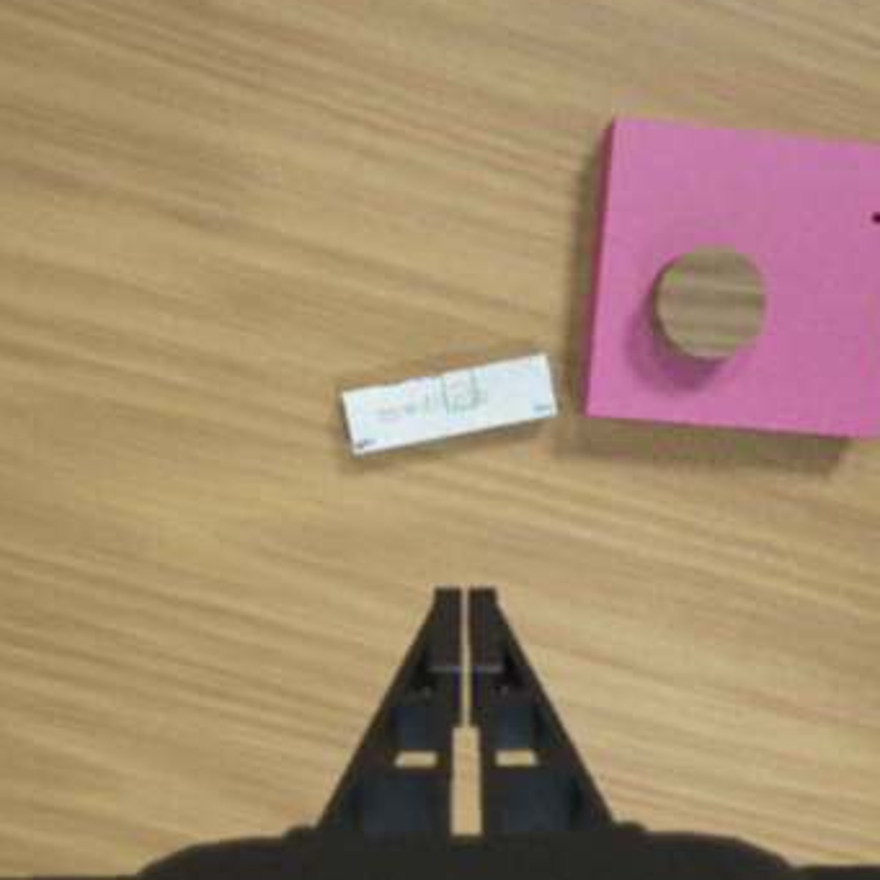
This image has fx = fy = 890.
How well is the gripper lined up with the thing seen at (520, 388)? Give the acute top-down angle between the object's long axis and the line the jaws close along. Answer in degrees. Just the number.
11
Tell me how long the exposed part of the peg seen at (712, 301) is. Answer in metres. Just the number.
0.016
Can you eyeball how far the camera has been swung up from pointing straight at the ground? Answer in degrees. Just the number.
3
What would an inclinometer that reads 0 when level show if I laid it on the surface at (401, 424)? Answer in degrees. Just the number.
0
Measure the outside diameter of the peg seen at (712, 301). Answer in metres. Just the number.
0.037
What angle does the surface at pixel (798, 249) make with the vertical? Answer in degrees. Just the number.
90
